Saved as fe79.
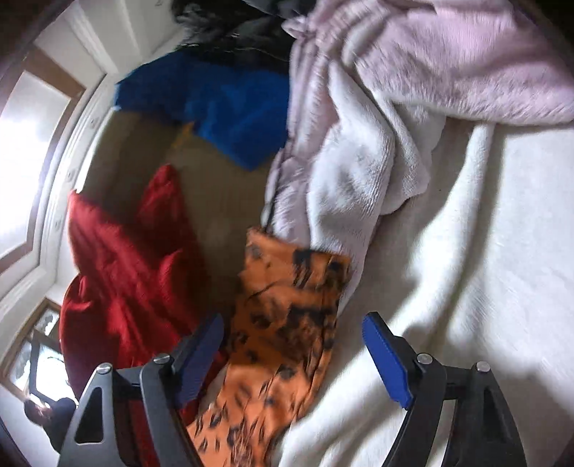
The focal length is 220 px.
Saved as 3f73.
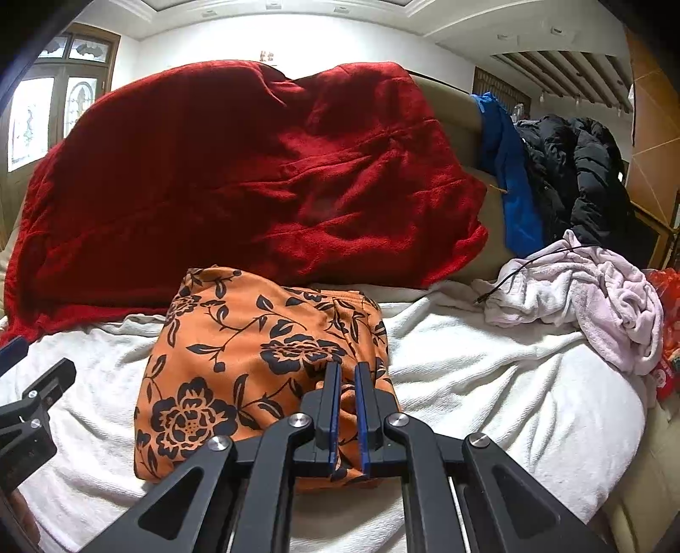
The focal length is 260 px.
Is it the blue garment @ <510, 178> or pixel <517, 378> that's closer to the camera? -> pixel <517, 378>
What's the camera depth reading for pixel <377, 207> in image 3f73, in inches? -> 16.1 inches
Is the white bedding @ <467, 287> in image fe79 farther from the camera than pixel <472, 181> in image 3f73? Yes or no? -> no
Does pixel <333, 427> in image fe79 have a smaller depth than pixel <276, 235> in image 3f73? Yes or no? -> yes
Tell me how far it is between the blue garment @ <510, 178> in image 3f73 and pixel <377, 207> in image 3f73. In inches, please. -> 15.4 inches
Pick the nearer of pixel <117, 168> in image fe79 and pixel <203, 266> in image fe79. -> pixel <203, 266> in image fe79
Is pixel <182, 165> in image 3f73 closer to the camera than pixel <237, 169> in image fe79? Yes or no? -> no
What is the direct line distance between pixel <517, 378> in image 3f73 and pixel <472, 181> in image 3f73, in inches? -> 14.6 inches
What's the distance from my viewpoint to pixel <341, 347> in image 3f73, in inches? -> 9.7 inches
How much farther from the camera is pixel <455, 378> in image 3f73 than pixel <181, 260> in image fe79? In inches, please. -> 2.4 inches
